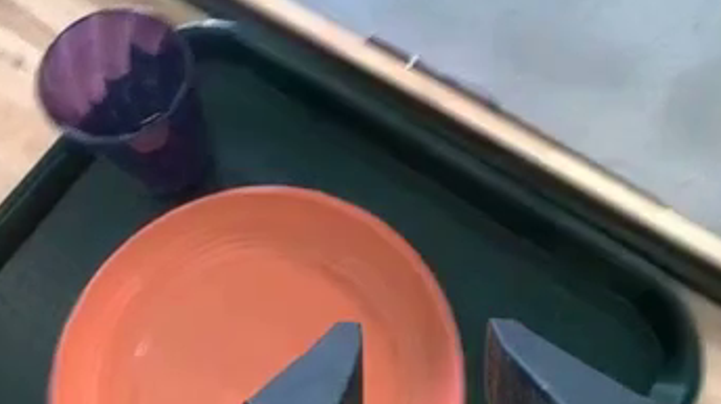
The span of the cup at (118,97) from edge to edge is 10.6cm.
The orange-red plate sits 46.0cm from the camera.
Looking through the camera, the cup at (118,97) is about 44.3cm away.
